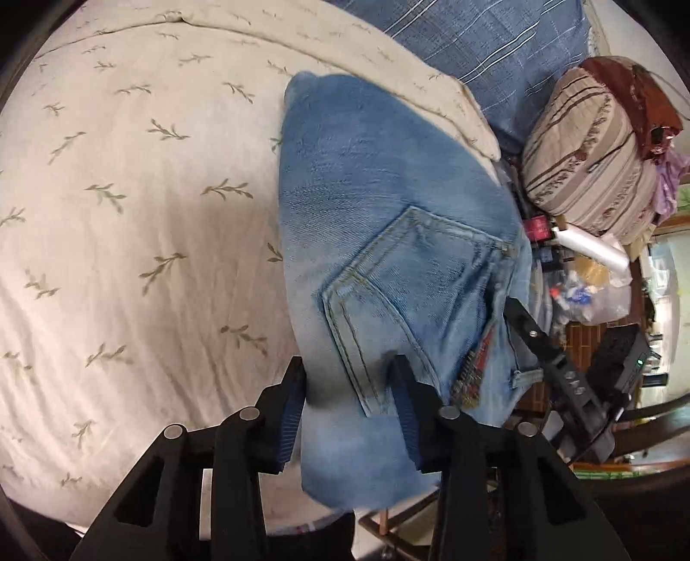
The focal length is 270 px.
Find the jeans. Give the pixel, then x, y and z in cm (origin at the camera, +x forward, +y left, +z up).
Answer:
(388, 225), at (12.2, -2.1, 2.9)

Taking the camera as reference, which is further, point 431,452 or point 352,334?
point 352,334

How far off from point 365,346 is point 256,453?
64 millimetres

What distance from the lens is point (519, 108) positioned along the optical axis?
0.34m

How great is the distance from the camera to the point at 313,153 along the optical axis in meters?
0.12

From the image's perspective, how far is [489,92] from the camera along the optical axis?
1.072 ft

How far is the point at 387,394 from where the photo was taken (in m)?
0.12

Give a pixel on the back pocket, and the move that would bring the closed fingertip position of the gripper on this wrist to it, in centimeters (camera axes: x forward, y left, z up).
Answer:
[410,297], offset (-0.8, -3.1, 3.0)

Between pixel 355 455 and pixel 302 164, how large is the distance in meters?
0.14

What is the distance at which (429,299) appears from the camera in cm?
12.9

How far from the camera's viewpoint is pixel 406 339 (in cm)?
11.9

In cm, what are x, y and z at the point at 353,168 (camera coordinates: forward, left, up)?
(12.1, -0.5, 5.8)

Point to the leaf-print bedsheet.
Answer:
[129,194]

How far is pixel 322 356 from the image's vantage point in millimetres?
110

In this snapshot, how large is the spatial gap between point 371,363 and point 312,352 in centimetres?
2.6

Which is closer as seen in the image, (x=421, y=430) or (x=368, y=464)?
(x=421, y=430)

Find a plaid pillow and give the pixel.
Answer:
[495,39]

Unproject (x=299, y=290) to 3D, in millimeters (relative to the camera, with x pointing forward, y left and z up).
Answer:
(110, 18, -1)

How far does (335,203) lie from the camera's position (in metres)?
0.12

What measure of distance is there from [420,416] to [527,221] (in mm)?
524

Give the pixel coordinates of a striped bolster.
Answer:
(586, 151)
